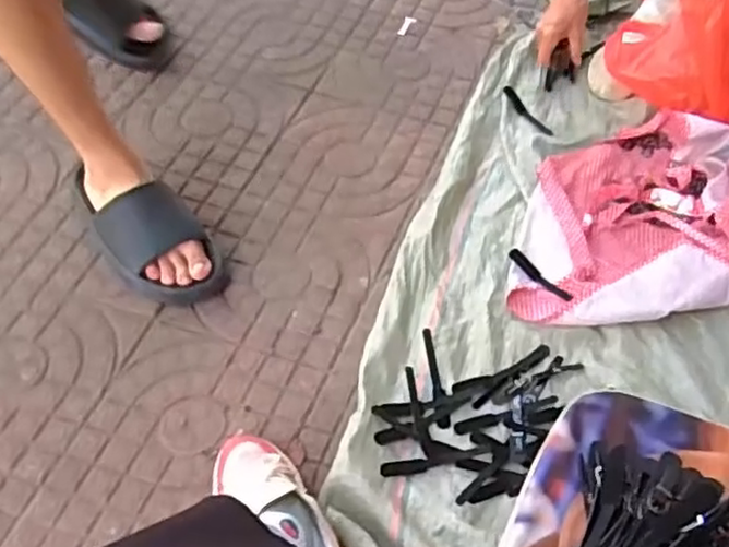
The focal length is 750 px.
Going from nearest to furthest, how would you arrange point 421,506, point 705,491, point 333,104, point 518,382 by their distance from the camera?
point 705,491 → point 421,506 → point 518,382 → point 333,104

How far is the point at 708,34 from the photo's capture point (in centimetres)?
114.8

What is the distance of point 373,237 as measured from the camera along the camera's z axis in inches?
45.56

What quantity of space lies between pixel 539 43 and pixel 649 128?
24.7 cm

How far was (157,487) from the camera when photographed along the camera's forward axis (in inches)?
36.56

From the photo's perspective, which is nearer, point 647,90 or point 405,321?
point 405,321

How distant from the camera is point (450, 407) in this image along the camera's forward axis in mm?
948

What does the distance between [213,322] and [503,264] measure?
41.4 centimetres

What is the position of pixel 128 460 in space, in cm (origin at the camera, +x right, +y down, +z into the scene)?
(-27.9, 23.0, 95.3)

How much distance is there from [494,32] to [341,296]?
691 mm

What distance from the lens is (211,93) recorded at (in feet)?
4.588

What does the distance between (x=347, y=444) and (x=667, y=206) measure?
63.2 centimetres

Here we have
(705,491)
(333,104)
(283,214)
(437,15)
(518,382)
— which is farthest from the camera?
(437,15)

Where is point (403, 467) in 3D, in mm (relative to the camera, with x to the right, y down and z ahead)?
(50, 235, 892)

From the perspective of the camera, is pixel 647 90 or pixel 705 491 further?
pixel 647 90

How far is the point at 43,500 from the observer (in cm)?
92.7

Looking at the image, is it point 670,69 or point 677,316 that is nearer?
point 677,316

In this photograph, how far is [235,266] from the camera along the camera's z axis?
113.3 cm

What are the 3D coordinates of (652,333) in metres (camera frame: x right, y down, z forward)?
(0.402, 0.083, 0.997)

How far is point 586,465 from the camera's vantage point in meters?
0.607

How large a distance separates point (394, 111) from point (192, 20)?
443mm

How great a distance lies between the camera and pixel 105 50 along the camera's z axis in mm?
1422

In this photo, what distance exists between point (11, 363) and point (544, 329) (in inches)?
27.64
